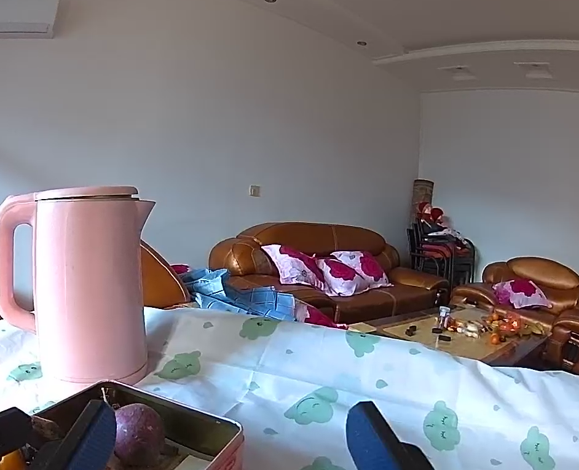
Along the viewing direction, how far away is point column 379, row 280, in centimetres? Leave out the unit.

314

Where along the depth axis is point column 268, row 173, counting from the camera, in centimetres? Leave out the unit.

320

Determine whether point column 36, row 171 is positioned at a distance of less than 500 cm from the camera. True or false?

true

